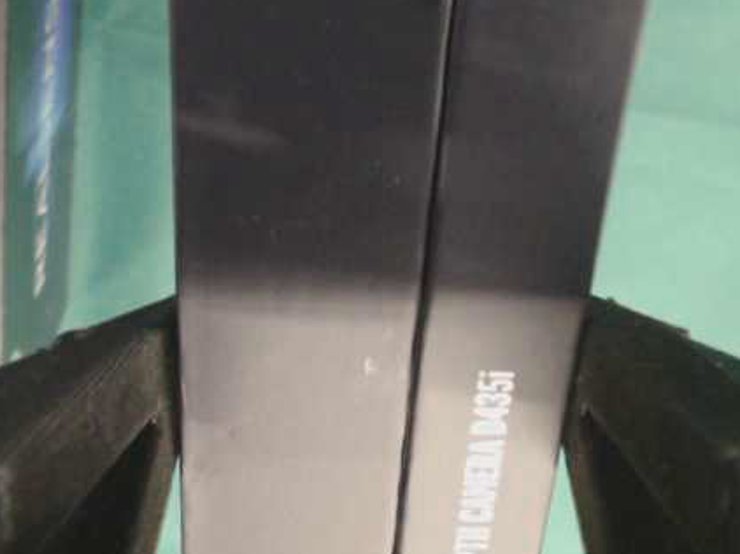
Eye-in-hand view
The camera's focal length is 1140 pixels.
Operator: Compute the depth of the spot at (540, 423) in camera coordinates.
Robot: 14.2 centimetres.
Operator: Quick one: depth of the spot at (67, 128)?
Robot: 29.5 centimetres.
Operator: Give the depth of the spot at (609, 111) relative to the camera.
Robot: 12.2 centimetres.
